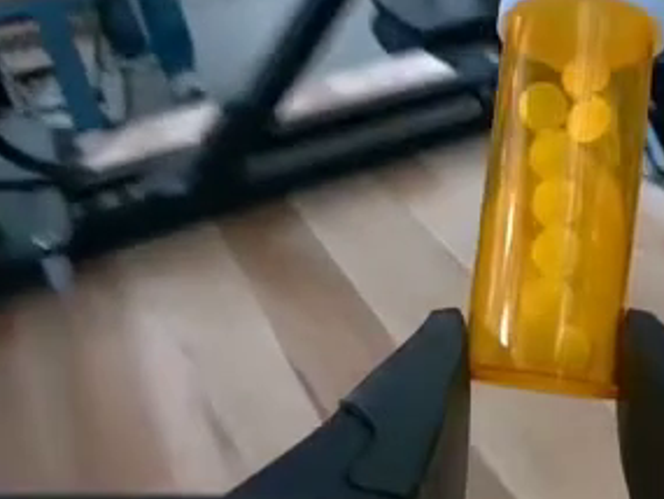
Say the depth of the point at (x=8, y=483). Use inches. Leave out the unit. 12
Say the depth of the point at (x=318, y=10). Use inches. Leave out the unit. 17
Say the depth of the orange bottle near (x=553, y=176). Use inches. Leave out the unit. 4
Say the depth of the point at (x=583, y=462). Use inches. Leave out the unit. 10
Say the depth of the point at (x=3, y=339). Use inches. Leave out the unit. 15
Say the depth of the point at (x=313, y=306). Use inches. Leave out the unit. 14
